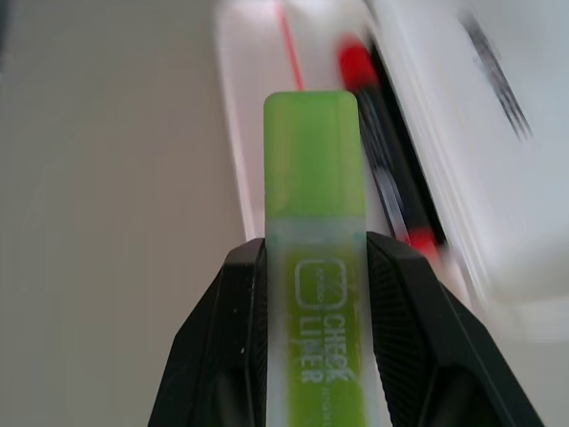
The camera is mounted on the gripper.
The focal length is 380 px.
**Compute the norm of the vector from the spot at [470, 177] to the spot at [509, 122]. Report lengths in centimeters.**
3 centimeters

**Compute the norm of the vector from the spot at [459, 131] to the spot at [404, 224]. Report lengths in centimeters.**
5 centimeters

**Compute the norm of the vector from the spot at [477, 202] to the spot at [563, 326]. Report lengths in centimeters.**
6 centimeters

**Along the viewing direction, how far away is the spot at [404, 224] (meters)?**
0.17 meters

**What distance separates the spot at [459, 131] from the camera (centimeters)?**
18 centimeters

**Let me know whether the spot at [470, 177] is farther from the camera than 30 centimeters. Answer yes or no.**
No

